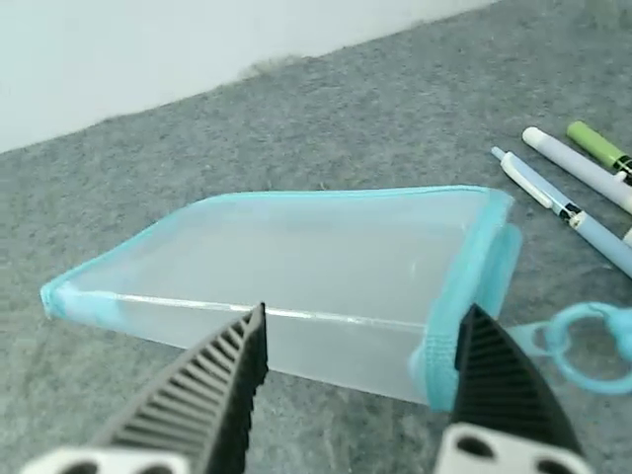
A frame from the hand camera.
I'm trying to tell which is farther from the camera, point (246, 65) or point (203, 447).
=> point (246, 65)
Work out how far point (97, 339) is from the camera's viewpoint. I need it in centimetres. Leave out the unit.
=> 25.8
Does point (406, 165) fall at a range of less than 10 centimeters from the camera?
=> no
